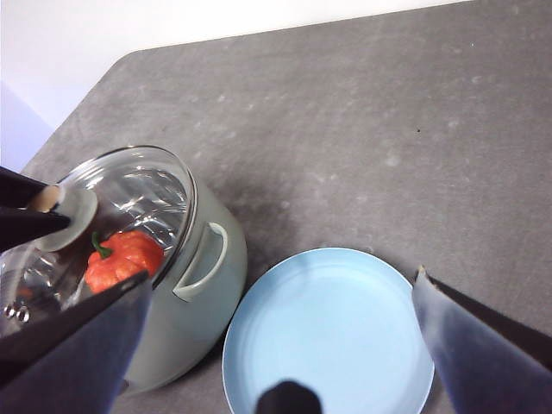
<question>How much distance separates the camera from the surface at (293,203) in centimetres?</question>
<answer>50.6</answer>
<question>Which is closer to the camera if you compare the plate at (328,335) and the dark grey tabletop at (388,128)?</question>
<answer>plate</answer>
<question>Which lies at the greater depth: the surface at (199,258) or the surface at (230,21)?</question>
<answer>surface at (230,21)</answer>
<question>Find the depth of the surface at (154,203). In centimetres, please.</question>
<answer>48.6</answer>
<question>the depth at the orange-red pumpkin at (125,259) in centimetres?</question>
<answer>40.2</answer>
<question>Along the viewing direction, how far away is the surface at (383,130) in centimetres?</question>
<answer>52.4</answer>
